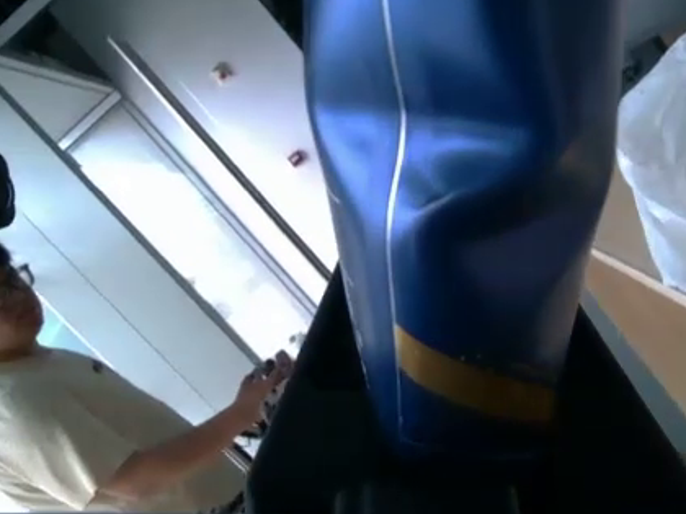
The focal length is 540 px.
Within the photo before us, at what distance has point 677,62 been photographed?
0.444m

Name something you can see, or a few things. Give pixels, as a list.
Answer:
- tube (449,168)

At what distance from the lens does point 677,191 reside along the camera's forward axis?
418 mm

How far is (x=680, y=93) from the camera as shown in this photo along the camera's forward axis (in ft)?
1.479

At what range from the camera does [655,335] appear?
3.169 feet
